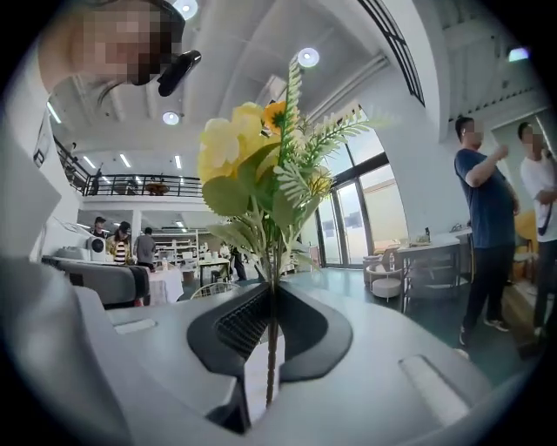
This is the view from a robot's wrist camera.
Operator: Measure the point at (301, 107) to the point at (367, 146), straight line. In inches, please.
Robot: About 103.8 in, straight-line.
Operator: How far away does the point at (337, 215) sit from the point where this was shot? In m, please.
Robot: 3.674 m or so.
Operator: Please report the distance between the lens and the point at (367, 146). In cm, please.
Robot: I'd estimate 274.1 cm.
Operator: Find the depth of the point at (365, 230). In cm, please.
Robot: Looks like 296.2 cm.
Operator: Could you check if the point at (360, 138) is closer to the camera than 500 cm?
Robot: Yes
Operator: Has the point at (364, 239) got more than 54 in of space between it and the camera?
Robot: Yes
